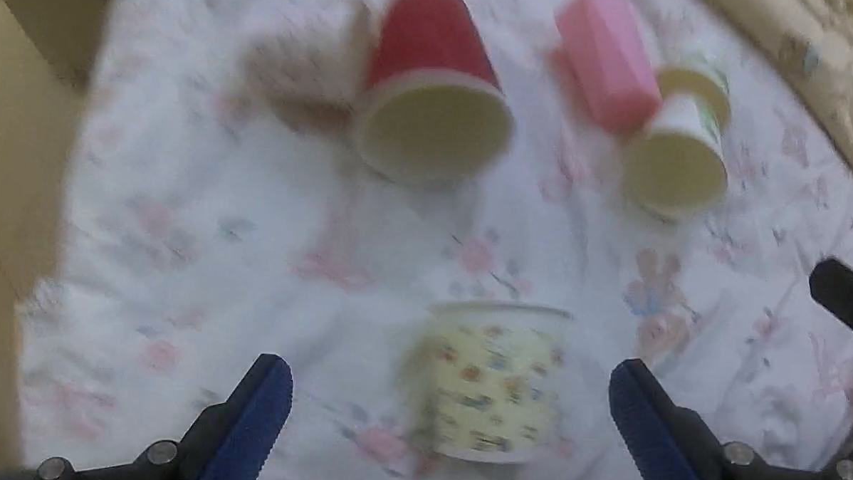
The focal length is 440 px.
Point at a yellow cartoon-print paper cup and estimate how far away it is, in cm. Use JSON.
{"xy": [495, 357], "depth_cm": 18.0}
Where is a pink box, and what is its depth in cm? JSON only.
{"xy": [602, 41], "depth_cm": 27.5}
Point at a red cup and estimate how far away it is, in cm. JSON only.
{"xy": [432, 115], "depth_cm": 21.7}
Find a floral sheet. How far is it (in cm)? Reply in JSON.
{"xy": [226, 231], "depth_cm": 23.2}
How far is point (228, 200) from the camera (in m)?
0.24
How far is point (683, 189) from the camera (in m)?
0.26
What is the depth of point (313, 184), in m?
0.25
